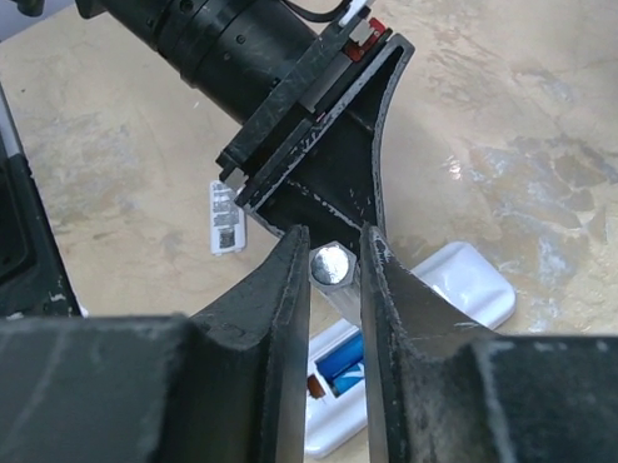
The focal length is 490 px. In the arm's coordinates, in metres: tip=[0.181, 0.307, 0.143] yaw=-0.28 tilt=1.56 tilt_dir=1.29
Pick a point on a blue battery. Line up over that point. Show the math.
Blue battery: at (348, 354)
Going straight down, the gripper lands at: (396, 374)
Gap right in the picture: about -0.021 m
Gap up in the picture: about 0.004 m
Picture right, in the arm's axes = (cos(yaw), sin(yaw)) = (cos(-0.28), sin(-0.28)) = (0.961, -0.276)
Picture up, in the arm's axes = (-sin(yaw), cos(yaw)) = (0.276, 0.961)
Move = gap right * picture right + gap up * picture up = -0.021 * (0.961, -0.276) + 0.004 * (0.276, 0.961) = (-0.019, 0.010) m
Target = tip + move = (0.181, 0.307) + (-0.019, 0.010) = (0.162, 0.317) m
Distance to move = sqrt((-0.019)^2 + 0.010^2) = 0.021 m
Already lined up (within 0.02 m)? 0.021 >= 0.02, so no
